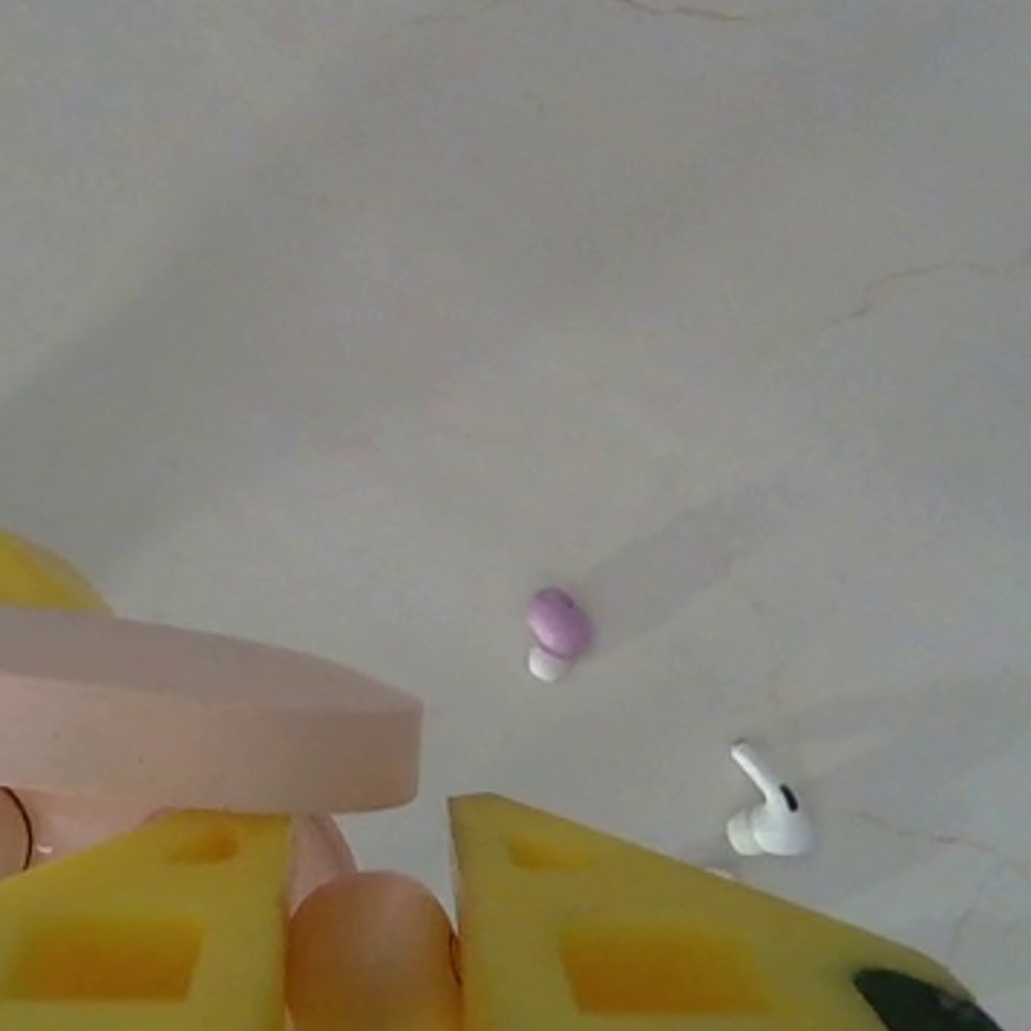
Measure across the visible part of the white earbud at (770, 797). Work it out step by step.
Real span ≈ 2.4 cm
Opposite edges: (770, 764), (770, 853)
Apparent span = 853 − 764 = 89 px
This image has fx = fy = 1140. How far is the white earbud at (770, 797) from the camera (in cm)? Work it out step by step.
Distance from the camera = focal length × real span / apparent span = 1140 × 2.4 / 89 = 30.7 cm
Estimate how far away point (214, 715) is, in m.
0.081
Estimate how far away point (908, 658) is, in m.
0.323
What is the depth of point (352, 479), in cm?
37.9
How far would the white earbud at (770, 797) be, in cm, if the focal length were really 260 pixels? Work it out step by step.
Distance from the camera = focal length × real span / apparent span = 260 × 2.4 / 89 = 7.0 cm
